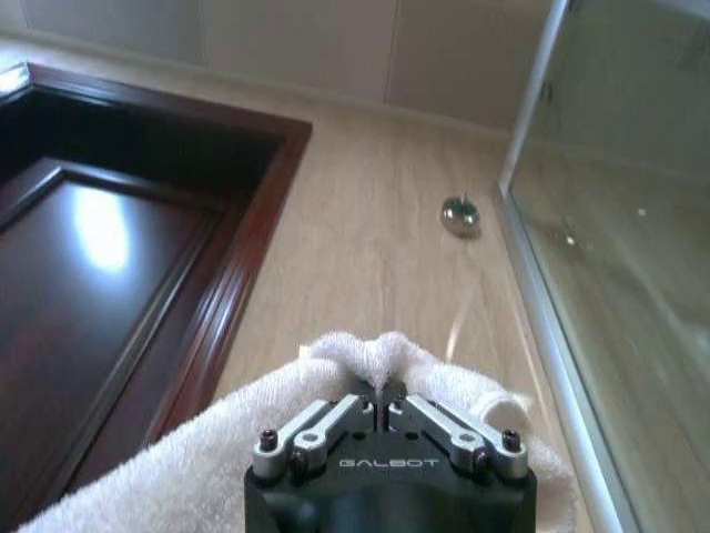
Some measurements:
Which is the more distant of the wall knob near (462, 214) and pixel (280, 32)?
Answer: It would be pixel (280, 32).
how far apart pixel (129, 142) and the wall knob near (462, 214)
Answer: Close to 829mm.
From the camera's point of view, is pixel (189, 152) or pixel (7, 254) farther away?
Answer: Pixel (189, 152) is the more distant one.
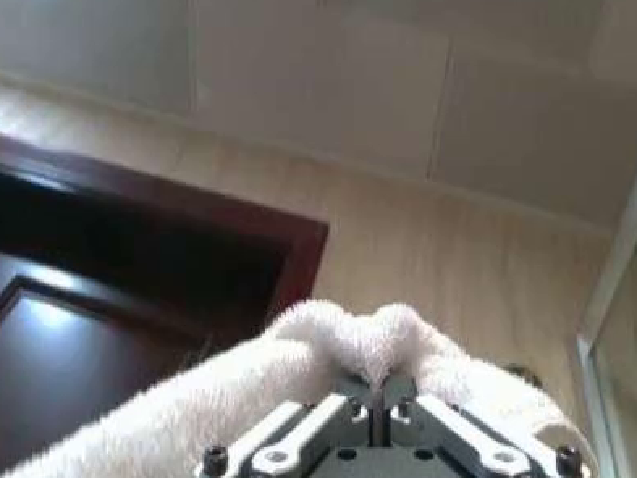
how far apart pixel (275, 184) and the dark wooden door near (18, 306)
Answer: Close to 513mm.
